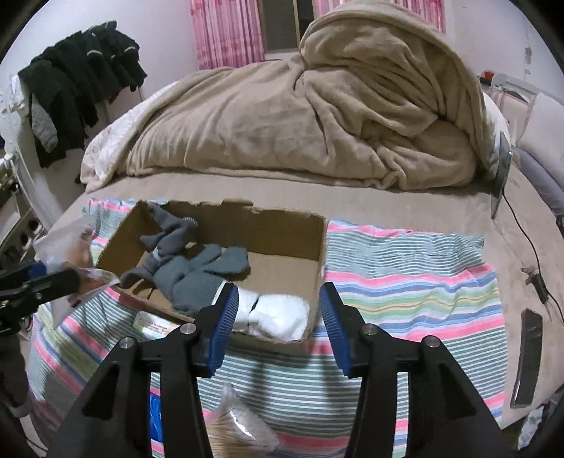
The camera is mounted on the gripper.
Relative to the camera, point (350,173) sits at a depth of 396 millimeters.
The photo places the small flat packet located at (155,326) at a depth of 159 millimeters.
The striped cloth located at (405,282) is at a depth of 217 millimeters.
